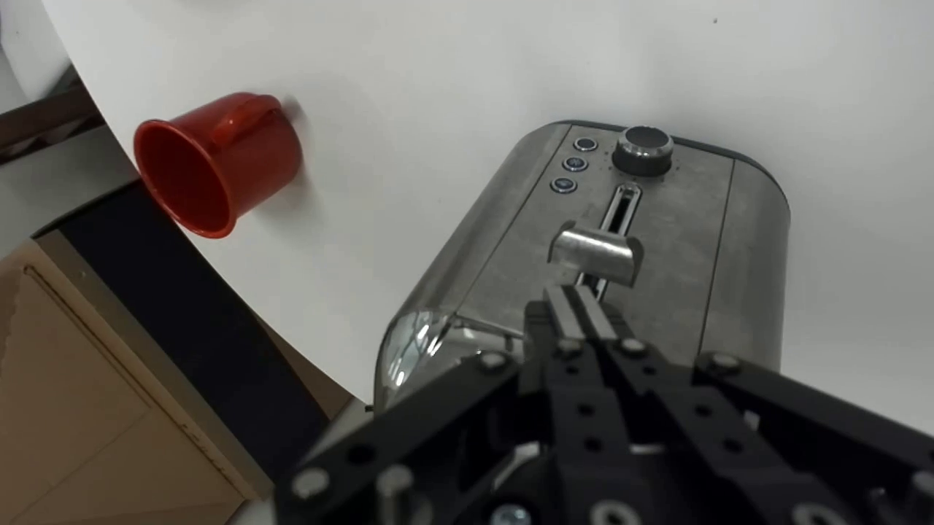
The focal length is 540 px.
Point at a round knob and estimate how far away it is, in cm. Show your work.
Pixel: (642, 150)
Edge pixels: (615, 147), (671, 155)
Span in pixels = √((671 - 615)² + (155 - 147)²) = 57 px
True span ≈ 2.6 cm
Depth = focal length × true span / span in pixels = 540 × 2.6 / 57 = 24.6 cm
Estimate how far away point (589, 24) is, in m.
0.278
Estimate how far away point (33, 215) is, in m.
1.077
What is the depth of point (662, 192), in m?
0.242
